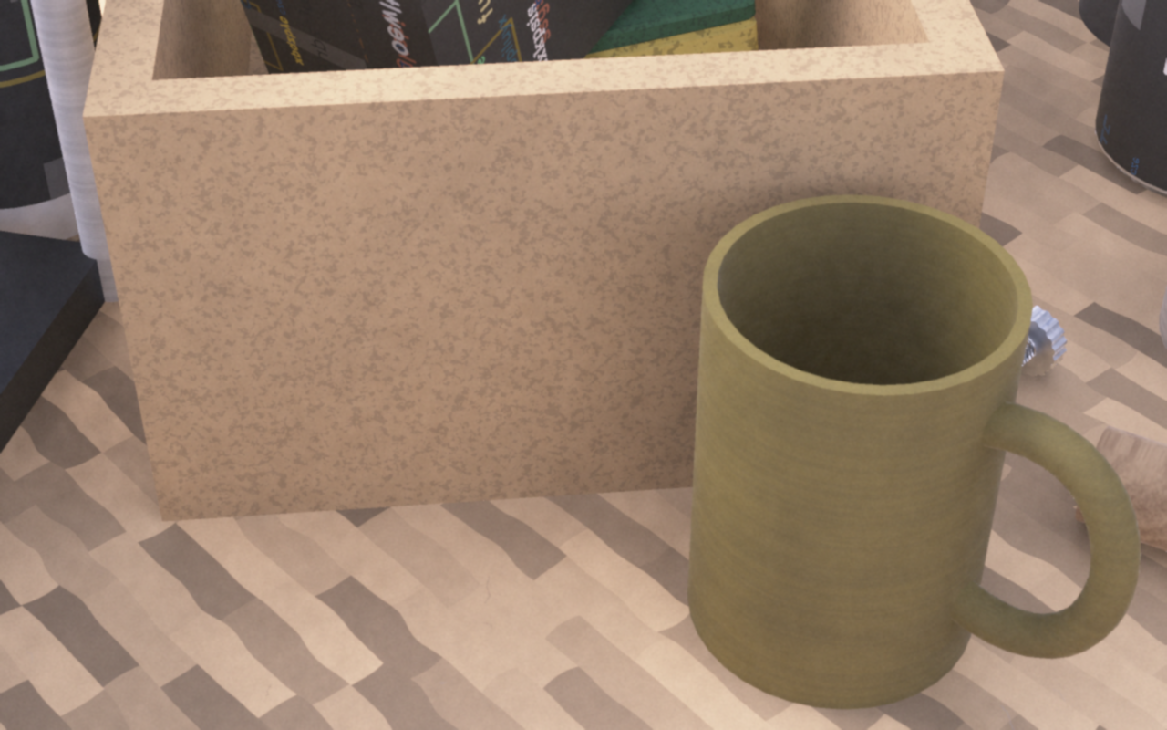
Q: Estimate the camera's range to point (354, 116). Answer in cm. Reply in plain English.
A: The range from the camera to point (354, 116) is 41.3 cm.
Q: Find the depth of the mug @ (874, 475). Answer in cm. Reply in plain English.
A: Relative to the camera, the mug @ (874, 475) sits at a depth of 39.0 cm.
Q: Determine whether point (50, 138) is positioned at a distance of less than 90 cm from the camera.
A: yes
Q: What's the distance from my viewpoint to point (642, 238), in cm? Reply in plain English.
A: Point (642, 238) is at a depth of 44.1 cm.
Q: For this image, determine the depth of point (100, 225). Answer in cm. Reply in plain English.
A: The camera's distance to point (100, 225) comes out to 53.6 cm.
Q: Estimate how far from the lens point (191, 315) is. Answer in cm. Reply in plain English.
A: Point (191, 315) has a depth from the camera of 44.3 cm.
